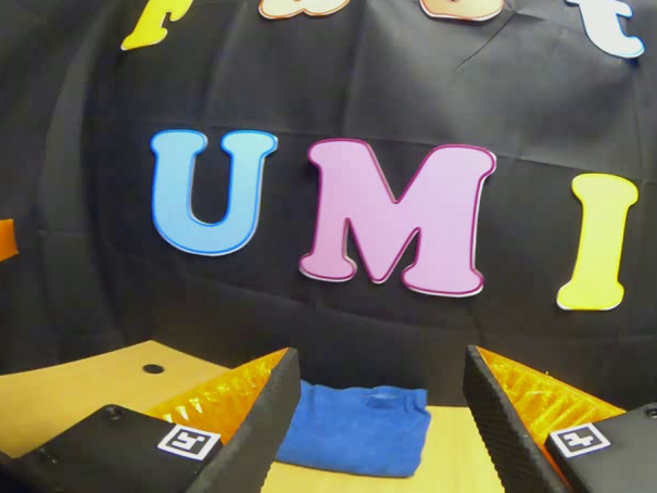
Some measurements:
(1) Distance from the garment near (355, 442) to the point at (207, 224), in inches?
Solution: 21
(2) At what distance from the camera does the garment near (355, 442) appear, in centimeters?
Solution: 50
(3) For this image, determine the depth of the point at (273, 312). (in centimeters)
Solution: 69
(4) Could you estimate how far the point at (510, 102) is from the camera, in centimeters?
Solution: 52
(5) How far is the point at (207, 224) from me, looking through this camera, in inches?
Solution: 27
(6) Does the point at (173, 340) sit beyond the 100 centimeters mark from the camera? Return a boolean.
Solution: False
